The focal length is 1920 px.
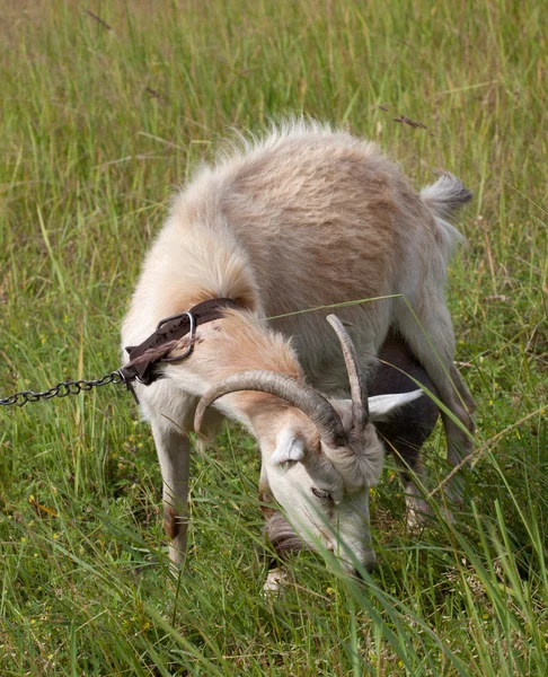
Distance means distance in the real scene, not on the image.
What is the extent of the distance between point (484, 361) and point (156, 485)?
2.02 metres

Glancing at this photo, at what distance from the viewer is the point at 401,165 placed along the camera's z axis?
38.8 feet

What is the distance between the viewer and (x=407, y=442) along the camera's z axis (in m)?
8.35

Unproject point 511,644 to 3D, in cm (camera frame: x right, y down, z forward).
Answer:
(59, 76, 475)

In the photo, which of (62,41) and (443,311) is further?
(62,41)

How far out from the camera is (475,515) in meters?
5.31

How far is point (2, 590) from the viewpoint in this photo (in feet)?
22.6

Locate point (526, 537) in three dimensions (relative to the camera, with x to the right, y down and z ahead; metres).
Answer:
(0.87, 0.69, 6.66)

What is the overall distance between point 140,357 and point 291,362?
1.98ft

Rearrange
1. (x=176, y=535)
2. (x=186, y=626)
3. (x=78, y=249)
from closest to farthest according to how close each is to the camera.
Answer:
(x=186, y=626) → (x=176, y=535) → (x=78, y=249)

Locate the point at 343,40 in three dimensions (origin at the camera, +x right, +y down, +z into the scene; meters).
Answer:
(0.50, -2.13, 13.73)

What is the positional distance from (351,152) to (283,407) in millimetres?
3049

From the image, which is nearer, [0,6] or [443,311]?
[443,311]

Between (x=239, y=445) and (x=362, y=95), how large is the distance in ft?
15.9

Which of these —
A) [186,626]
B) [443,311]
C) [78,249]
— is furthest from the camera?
[78,249]

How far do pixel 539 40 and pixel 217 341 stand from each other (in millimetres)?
6850

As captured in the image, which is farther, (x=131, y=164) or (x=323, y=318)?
(x=131, y=164)

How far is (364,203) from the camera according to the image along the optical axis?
354 inches

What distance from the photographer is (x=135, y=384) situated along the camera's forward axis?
7742mm

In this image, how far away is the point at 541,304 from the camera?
9.90m

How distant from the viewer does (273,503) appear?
256 inches

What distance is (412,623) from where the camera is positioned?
5.71 metres

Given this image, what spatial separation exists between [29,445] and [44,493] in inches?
23.8
